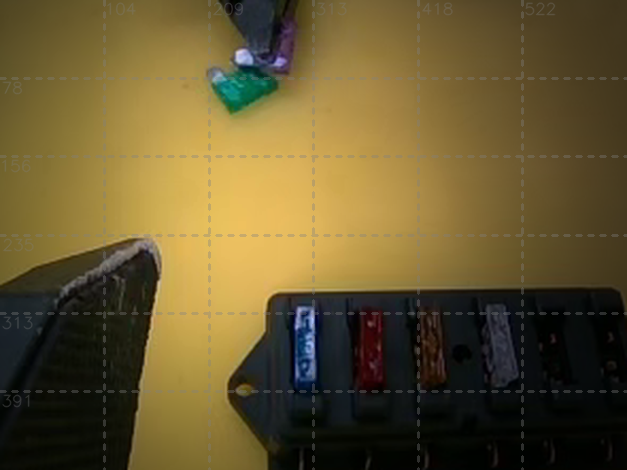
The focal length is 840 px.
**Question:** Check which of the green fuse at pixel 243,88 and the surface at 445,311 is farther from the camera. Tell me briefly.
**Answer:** The green fuse at pixel 243,88 is more distant.

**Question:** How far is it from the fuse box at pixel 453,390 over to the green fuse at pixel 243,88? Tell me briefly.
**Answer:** The distance is about 113 millimeters.

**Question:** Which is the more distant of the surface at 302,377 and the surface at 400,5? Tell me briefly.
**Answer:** My answer is the surface at 400,5.

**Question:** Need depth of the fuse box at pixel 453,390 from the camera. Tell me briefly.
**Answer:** Around 190 millimeters.

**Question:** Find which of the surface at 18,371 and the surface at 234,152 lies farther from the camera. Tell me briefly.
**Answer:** That would be the surface at 234,152.

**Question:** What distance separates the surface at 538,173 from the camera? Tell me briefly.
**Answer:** Estimated at 248 millimeters.

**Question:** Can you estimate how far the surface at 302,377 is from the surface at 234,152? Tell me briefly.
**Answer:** It's about 83 millimeters.

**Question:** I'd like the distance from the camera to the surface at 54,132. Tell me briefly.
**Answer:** About 243 millimeters from the camera.

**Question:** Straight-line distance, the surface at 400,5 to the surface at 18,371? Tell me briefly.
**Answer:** The distance is about 230 millimeters.

